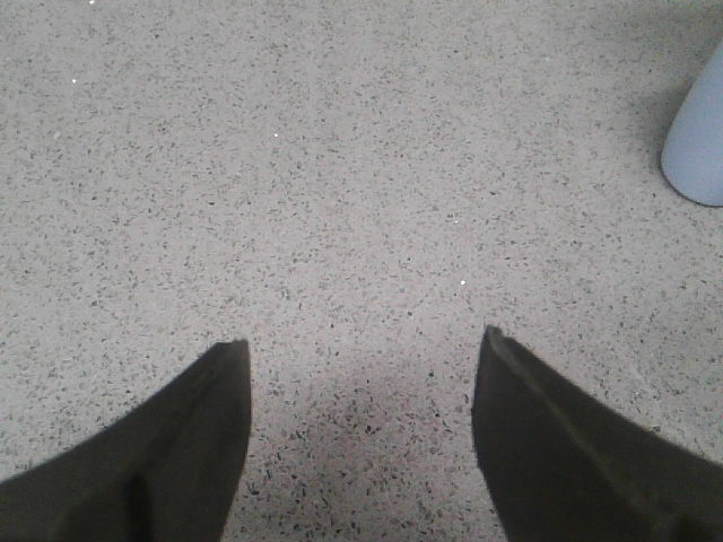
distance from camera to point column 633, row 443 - 76 millimetres
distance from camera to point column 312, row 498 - 245 millimetres
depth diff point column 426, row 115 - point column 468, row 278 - 55 millimetres
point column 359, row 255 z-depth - 304 millimetres
